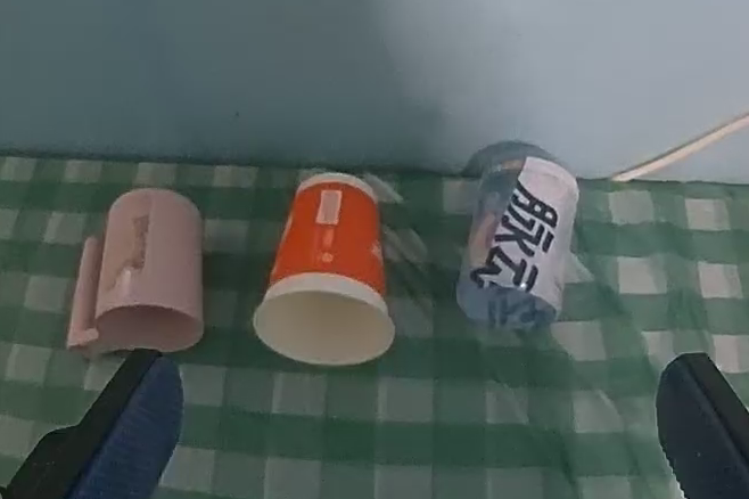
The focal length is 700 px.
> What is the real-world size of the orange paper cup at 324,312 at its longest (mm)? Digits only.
126
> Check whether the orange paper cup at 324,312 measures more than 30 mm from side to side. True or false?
True.
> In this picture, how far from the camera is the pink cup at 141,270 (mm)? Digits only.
419
